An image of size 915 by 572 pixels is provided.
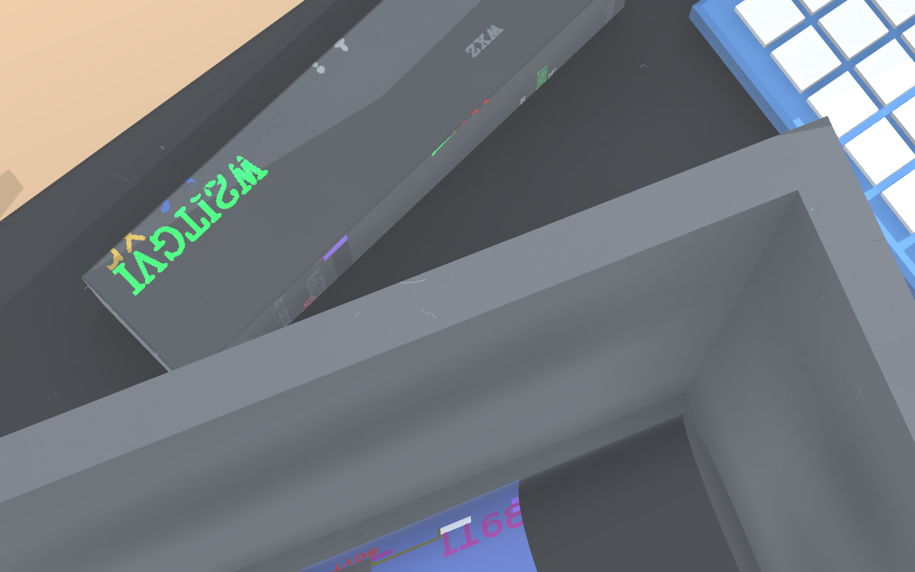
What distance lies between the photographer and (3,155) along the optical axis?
3.446 feet

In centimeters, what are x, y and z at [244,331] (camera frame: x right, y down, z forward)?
(-6.4, 1.4, 57.3)

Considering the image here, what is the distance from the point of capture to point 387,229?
0.614 m

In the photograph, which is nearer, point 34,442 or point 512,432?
point 34,442

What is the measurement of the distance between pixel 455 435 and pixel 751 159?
0.489 feet

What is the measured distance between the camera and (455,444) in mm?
524

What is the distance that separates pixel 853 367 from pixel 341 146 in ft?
0.749

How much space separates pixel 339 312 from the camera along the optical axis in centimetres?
38.4

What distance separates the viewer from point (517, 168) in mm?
621

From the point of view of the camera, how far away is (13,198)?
110.7cm

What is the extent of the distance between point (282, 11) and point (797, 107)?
0.586 meters

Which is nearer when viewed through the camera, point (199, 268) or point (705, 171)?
point (705, 171)

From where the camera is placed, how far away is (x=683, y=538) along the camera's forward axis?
1.323 ft

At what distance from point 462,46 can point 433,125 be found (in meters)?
0.027

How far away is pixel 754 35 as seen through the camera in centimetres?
61.6

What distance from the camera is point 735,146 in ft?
2.041

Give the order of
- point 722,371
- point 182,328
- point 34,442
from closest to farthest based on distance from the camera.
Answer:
1. point 34,442
2. point 722,371
3. point 182,328

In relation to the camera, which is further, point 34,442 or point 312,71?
point 312,71

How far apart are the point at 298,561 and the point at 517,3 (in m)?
0.185

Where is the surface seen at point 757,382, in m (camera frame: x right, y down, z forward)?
(0.077, 0.025, 0.493)

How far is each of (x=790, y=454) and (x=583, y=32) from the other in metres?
0.185

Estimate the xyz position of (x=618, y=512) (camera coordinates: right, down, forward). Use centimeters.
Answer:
(3.4, 4.8, 41.0)

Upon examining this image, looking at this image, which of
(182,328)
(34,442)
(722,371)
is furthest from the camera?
(182,328)
